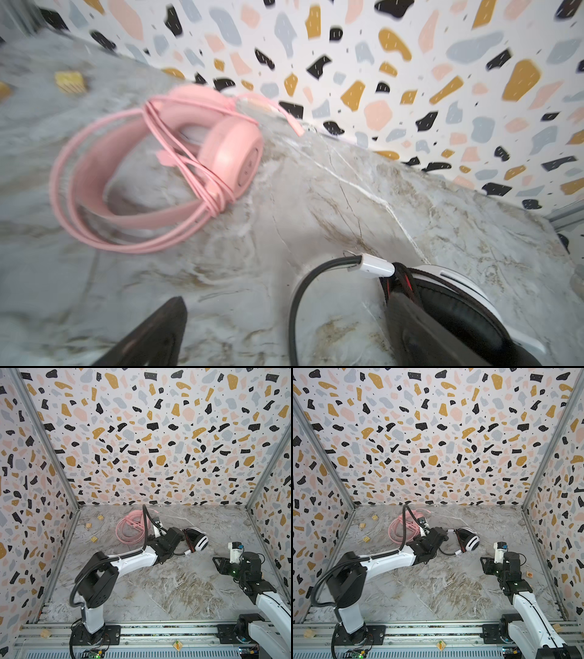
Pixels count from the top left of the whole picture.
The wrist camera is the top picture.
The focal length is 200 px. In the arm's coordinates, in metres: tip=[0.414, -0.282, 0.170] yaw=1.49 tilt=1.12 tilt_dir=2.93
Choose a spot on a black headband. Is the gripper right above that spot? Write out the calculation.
Black headband: at (293, 317)
Going straight down, the gripper lands at: (247, 336)
Gap right in the picture ≈ 0.049 m
Gap up in the picture ≈ 0.017 m
Picture right, in the arm's axes = (cos(yaw), sin(yaw)) = (cos(1.49), sin(1.49)) = (0.081, 0.997)
Picture up, in the arm's axes = (-sin(yaw), cos(yaw)) = (-0.997, 0.081)
Move = gap right × picture right + gap up × picture up = 0.049 × (0.081, 0.997) + 0.017 × (-0.997, 0.081) = (-0.013, 0.050) m
New position = tip + move = (0.414, -0.282) + (-0.013, 0.050) = (0.401, -0.232) m
Length of the move = √((-0.013)² + 0.050²) = 0.052 m
Lined up (within 0.02 m)? 0.052 ≥ 0.02, so no
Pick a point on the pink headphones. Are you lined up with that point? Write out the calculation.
Pink headphones: at (227, 149)
Going straight down, the gripper lands at: (247, 336)
Gap right in the picture ≈ -0.050 m
Gap up in the picture ≈ 0.154 m
Picture right, in the arm's axes = (cos(yaw), sin(yaw)) = (cos(1.49), sin(1.49)) = (0.081, 0.997)
Picture up, in the arm's axes = (-sin(yaw), cos(yaw)) = (-0.997, 0.081)
Move = gap right × picture right + gap up × picture up = -0.050 × (0.081, 0.997) + 0.154 × (-0.997, 0.081) = (-0.158, -0.037) m
New position = tip + move = (0.414, -0.282) + (-0.158, -0.037) = (0.256, -0.319) m
Length of the move = √((-0.158)² + (-0.037)²) = 0.162 m
Lined up (within 0.02 m)? 0.162 ≥ 0.02, so no
